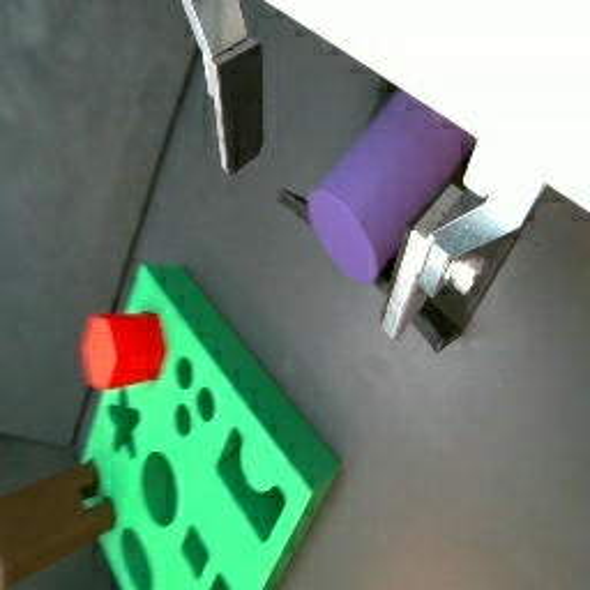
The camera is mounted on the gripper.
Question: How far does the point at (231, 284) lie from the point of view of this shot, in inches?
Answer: approx. 13.9in

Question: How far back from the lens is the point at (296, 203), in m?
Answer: approx. 0.236m

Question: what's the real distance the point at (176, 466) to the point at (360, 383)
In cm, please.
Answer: approx. 17.6cm

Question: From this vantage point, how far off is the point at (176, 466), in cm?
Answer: approx. 32.5cm

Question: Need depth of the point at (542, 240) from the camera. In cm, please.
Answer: approx. 21.9cm

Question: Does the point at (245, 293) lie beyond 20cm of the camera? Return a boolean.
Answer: true

